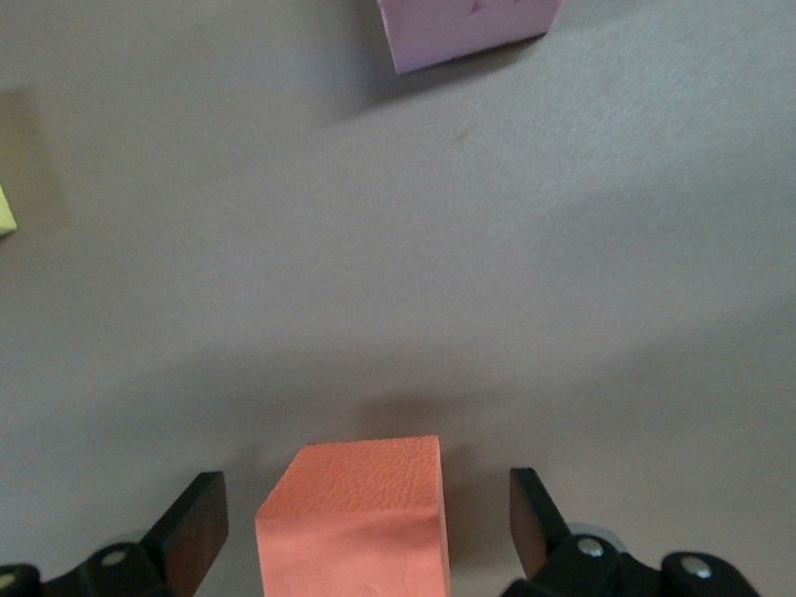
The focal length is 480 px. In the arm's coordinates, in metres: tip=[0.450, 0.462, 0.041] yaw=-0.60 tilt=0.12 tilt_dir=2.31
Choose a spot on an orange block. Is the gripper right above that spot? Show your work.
Orange block: at (350, 522)
Where the gripper would land: (369, 475)
Error right in the picture ≈ -0.004 m
Error up in the picture ≈ -0.007 m
Picture right, in the arm's axes = (cos(yaw), sin(yaw)) = (cos(-0.60), sin(-0.60)) = (0.825, -0.565)
Picture up, in the arm's axes = (-sin(yaw), cos(yaw)) = (0.565, 0.825)
Move = error right × picture right + error up × picture up = -0.004 × (0.825, -0.565) + (-0.007) × (0.565, 0.825) = (-0.007, -0.004) m
Goal = tip + move = (0.450, 0.462) + (-0.007, -0.004) = (0.443, 0.458) m
Distance to move = √((-0.007)² + (-0.004)²) = 0.008 m
Lined up (within 0.02 m)? 0.008 < 0.02, so yes
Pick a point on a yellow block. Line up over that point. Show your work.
Yellow block: at (6, 218)
Where the gripper would land: (369, 475)
Error right in the picture ≈ -0.169 m
Error up in the picture ≈ 0.094 m
Picture right, in the arm's axes = (cos(yaw), sin(yaw)) = (cos(-0.60), sin(-0.60)) = (0.825, -0.565)
Picture up, in the arm's axes = (-sin(yaw), cos(yaw)) = (0.565, 0.825)
Move = error right × picture right + error up × picture up = -0.169 × (0.825, -0.565) + 0.094 × (0.565, 0.825) = (-0.086, 0.173) m
Goal = tip + move = (0.450, 0.462) + (-0.086, 0.173) = (0.364, 0.635) m
Distance to move = √((-0.086)² + 0.173²) = 0.193 m
Lined up to begin with (within 0.02 m)? 0.193 ≥ 0.02, so no
